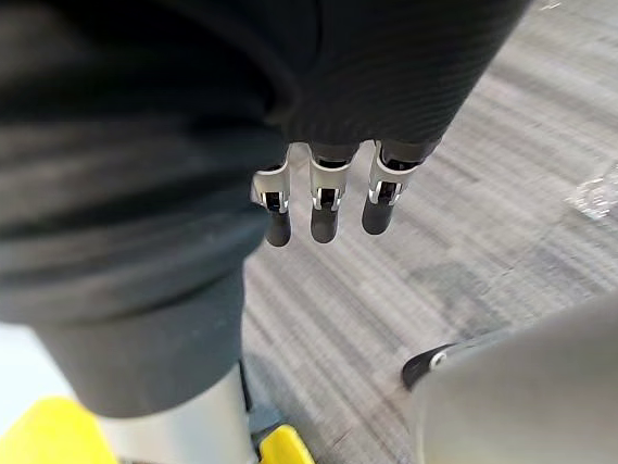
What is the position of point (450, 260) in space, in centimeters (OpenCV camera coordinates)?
(24.6, 5.1, 57.1)

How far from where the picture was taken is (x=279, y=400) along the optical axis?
2.025ft

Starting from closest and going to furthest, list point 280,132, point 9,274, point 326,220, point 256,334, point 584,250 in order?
1. point 9,274
2. point 280,132
3. point 326,220
4. point 584,250
5. point 256,334

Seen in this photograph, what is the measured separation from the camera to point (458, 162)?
2.036 feet

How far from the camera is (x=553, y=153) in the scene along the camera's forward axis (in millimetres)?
558

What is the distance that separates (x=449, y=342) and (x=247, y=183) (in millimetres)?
561

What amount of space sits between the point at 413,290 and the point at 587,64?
0.492 metres

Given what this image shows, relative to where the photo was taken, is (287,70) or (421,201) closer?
(287,70)

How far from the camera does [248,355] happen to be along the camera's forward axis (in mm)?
675

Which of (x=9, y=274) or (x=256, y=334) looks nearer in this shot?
(x=9, y=274)

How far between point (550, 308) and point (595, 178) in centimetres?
21.9

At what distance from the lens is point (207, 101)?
2.01 inches

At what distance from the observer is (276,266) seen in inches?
27.99

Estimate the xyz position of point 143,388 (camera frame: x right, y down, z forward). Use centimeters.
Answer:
(-3.0, 2.9, 5.8)

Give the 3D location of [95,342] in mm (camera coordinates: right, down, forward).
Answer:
(-36, 19, 53)

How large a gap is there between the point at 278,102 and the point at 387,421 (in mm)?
595

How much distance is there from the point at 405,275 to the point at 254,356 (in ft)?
1.152

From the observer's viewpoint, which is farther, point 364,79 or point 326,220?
point 326,220

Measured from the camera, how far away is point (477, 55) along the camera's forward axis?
6.6 cm

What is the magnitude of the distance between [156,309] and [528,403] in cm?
17.9

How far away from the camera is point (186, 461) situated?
0.066m

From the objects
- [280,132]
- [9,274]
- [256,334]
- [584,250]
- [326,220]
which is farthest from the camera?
[256,334]

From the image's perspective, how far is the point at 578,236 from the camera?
50.5 centimetres
